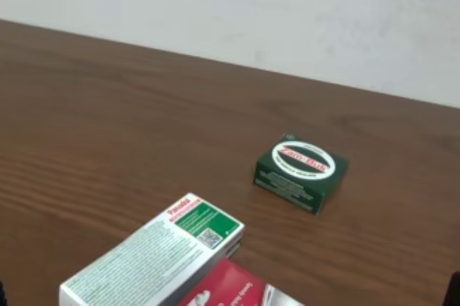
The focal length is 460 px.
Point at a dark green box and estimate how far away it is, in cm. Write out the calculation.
Pixel: (301, 171)
Edge pixels: (265, 154), (335, 189)
Span in the image = sqrt((335 - 265)^2 + (189 - 154)^2) = 78 px
Real span: about 6.5 cm
Depth = focal length * real span / span in the image = 460 * 6.5 / 78 = 38.3 cm
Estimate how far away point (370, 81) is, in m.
0.59
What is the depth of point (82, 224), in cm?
34.1
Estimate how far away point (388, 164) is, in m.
0.46
